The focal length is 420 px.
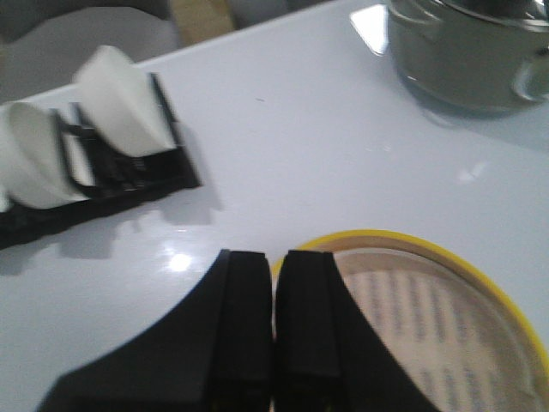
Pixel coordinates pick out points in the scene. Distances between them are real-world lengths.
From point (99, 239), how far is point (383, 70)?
429 millimetres

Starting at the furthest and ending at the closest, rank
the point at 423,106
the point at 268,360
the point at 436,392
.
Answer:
the point at 423,106
the point at 436,392
the point at 268,360

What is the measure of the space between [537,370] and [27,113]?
0.515 metres

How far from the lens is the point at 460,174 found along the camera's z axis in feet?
1.642

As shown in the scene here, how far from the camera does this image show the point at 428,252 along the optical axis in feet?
1.157

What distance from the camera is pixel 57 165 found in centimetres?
44.1

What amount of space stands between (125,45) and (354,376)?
1.150 meters

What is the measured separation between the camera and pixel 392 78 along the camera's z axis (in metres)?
0.583

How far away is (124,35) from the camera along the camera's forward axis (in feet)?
3.599

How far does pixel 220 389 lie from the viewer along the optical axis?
0.073m

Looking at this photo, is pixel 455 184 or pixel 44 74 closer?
pixel 455 184

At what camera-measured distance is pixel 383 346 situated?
0.080 m

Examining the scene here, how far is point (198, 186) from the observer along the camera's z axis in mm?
506

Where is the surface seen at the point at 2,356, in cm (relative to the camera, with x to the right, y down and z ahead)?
(-27.0, 16.8, 41.8)

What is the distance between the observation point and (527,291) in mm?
427

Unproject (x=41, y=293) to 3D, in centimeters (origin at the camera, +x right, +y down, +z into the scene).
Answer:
(-24.8, 11.2, 45.0)

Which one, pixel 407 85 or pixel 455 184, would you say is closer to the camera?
pixel 455 184

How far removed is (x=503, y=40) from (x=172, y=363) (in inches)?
18.72

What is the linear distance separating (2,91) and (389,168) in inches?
38.09

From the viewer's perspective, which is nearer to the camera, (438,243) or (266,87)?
(438,243)

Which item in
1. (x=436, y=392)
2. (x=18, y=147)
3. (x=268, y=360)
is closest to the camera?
(x=268, y=360)

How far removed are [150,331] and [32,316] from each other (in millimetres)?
440

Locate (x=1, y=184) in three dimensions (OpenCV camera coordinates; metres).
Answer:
(-0.267, -0.003, 0.414)
